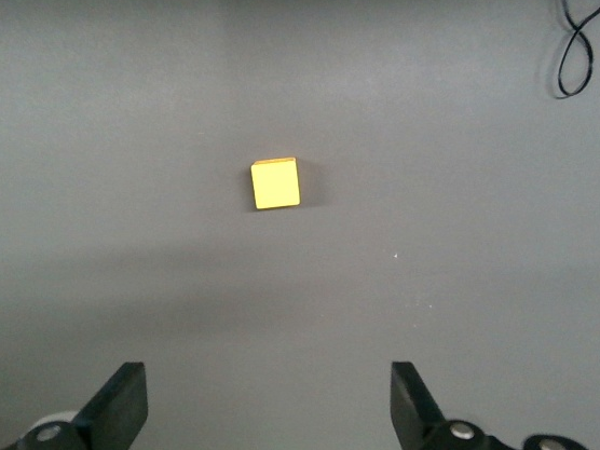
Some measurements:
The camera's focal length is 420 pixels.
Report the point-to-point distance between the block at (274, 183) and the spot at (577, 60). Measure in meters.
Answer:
0.383 m
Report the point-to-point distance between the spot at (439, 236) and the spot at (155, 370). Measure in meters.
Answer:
0.427 m
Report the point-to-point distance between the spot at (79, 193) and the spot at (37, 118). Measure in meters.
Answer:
0.101 m
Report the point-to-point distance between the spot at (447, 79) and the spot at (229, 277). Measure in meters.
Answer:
0.362 m
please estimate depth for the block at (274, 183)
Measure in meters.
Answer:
0.480 m
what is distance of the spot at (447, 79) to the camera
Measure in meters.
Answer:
0.496 m
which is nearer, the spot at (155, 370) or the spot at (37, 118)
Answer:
the spot at (37, 118)
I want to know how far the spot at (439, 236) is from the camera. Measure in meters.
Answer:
0.539 m
